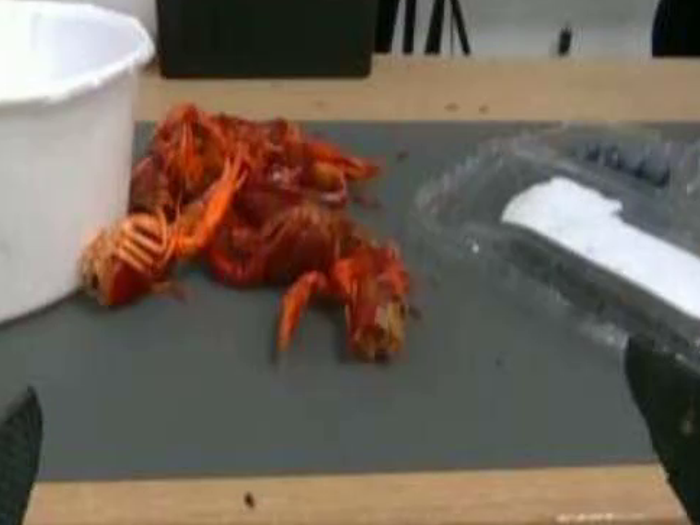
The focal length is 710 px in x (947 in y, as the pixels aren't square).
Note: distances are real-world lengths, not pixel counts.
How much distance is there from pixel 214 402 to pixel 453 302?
0.14 metres

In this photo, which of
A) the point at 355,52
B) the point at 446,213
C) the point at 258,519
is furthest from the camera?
the point at 355,52

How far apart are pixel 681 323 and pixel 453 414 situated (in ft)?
0.42

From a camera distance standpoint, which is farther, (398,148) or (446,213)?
(398,148)

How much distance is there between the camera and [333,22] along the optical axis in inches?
29.54

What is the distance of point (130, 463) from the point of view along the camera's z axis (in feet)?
0.86

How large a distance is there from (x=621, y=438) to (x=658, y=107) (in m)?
0.50

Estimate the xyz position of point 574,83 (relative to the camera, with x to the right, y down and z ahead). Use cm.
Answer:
(24.1, -14.4, 80.6)

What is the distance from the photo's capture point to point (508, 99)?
2.415 ft

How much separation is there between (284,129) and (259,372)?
0.773ft

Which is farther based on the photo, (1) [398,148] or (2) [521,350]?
(1) [398,148]

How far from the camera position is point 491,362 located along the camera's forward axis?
0.34 meters

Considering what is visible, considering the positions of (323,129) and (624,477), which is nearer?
(624,477)

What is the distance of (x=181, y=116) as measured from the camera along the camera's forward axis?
18.97 inches

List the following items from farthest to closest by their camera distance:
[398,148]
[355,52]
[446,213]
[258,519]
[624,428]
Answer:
[355,52], [398,148], [446,213], [624,428], [258,519]

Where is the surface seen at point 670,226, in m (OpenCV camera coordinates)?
(0.172, -0.014, 0.405)

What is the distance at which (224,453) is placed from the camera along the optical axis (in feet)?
0.89

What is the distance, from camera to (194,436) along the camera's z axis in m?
0.28

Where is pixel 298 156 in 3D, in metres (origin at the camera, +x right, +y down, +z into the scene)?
(-0.036, -0.053, 0.484)

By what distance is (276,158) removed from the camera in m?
0.47

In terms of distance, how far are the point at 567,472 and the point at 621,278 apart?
117 millimetres

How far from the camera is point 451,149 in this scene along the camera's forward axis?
58.5 cm

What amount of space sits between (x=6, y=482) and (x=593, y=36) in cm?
331.2
